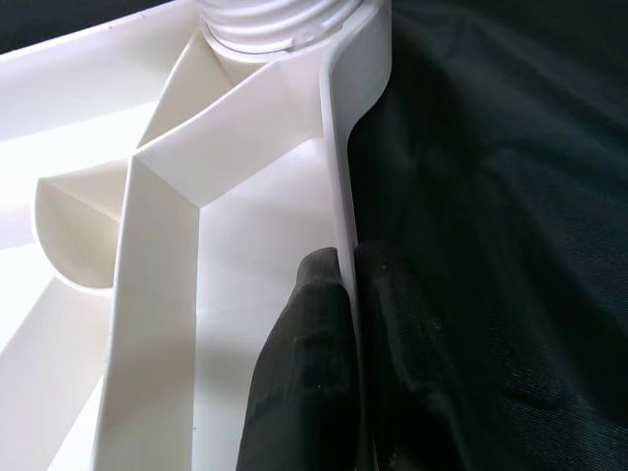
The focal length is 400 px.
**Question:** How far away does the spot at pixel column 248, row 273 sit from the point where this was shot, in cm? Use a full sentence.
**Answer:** Along the camera's viewing axis, the spot at pixel column 248, row 273 is 13.0 centimeters out.

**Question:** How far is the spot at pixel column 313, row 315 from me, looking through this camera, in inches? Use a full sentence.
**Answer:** From the lens, the spot at pixel column 313, row 315 is about 2.4 inches away.

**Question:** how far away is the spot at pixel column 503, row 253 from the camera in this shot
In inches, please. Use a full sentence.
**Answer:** From the lens, the spot at pixel column 503, row 253 is about 3.8 inches away.

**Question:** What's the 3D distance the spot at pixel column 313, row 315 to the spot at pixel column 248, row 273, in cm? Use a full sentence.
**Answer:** The distance from the spot at pixel column 313, row 315 to the spot at pixel column 248, row 273 is 7.2 centimeters.

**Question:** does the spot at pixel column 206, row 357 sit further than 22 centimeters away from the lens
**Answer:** no

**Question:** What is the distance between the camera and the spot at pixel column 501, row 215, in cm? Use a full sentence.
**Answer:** Seen from the camera, the spot at pixel column 501, row 215 lies at a depth of 10.1 centimeters.

